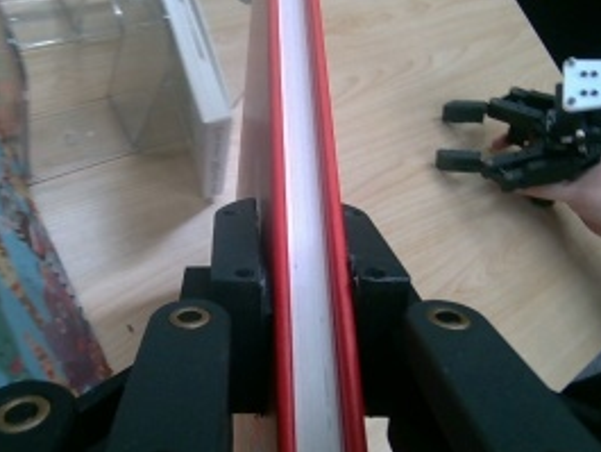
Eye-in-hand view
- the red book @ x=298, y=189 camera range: 9.3 cm
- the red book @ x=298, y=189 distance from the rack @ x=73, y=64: 33.3 cm
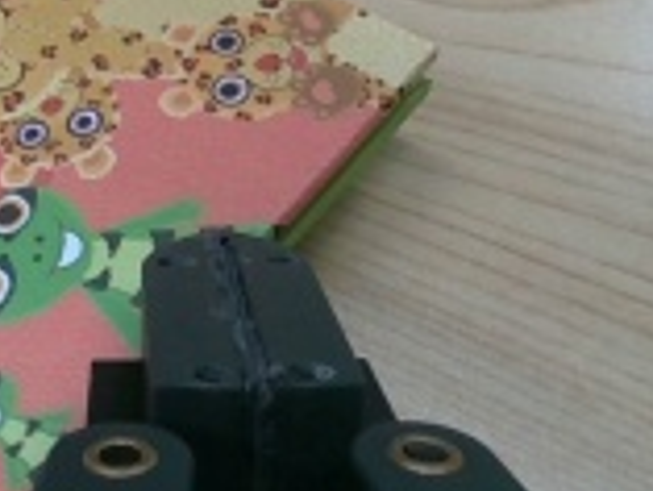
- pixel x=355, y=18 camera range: 12.1 cm
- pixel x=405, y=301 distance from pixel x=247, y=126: 3.4 cm
